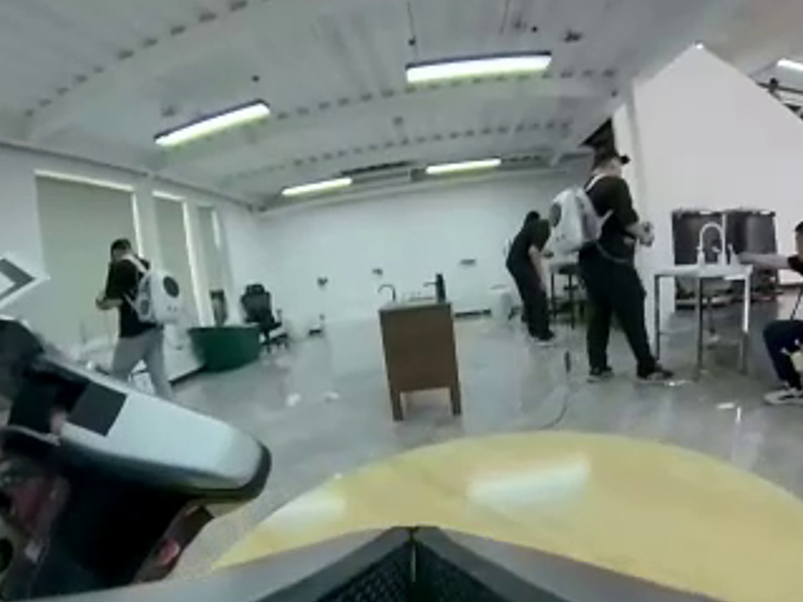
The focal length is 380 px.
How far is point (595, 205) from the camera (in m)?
2.322
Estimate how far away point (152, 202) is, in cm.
417.8
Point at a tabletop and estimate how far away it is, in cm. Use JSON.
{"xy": [693, 510], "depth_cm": 29.9}
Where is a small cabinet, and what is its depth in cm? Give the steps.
Location: (419, 358)
Edge pixels: (386, 363), (456, 356)
Size in the image = √((456 − 386)² + (363 − 356)²) = 70 px
Actual size ≈ 44.0 cm
Distance = focal length × actual size / size in the image = 380 × 44.0 / 70 = 238.9 cm
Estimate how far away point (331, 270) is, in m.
5.284
